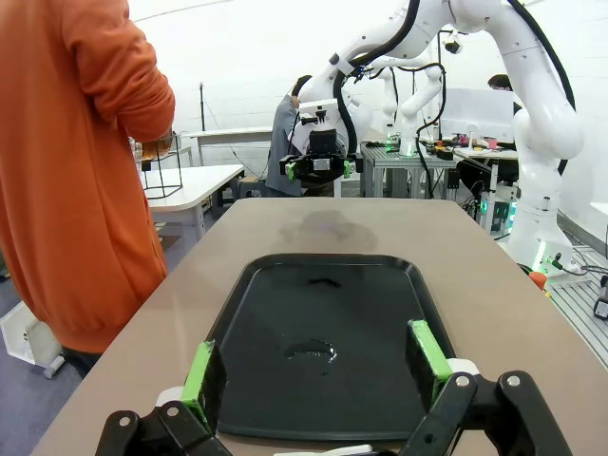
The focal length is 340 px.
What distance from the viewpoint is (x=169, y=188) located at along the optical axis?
1029 mm

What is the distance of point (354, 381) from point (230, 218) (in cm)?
53.8

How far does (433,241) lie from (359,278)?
0.673ft

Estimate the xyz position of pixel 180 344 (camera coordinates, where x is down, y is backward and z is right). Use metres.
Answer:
(0.113, -0.367, -0.155)

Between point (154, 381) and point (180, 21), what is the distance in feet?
15.010

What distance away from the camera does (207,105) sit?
3912 mm

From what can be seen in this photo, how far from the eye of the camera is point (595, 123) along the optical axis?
2031mm

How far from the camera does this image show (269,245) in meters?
0.619

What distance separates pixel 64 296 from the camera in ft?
1.321

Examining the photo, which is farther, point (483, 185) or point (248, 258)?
point (483, 185)

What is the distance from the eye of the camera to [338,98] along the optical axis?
69.9 cm

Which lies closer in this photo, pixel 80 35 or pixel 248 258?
pixel 80 35

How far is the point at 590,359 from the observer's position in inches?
11.87

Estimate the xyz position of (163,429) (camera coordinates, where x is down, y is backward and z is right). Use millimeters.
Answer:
(57, -90, -47)

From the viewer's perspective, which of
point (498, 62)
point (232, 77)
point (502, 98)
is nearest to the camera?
point (502, 98)

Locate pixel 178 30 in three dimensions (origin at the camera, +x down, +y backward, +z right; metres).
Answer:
(-2.729, -3.488, -1.712)

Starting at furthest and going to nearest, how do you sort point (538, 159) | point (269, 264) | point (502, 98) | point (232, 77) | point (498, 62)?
point (232, 77)
point (498, 62)
point (502, 98)
point (538, 159)
point (269, 264)

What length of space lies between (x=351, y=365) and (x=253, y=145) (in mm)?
3815

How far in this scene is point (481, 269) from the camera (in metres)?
0.516

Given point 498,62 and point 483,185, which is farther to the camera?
point 498,62

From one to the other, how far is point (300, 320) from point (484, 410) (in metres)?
0.329

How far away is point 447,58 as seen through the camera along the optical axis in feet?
10.403

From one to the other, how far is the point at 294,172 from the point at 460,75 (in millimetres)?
3587
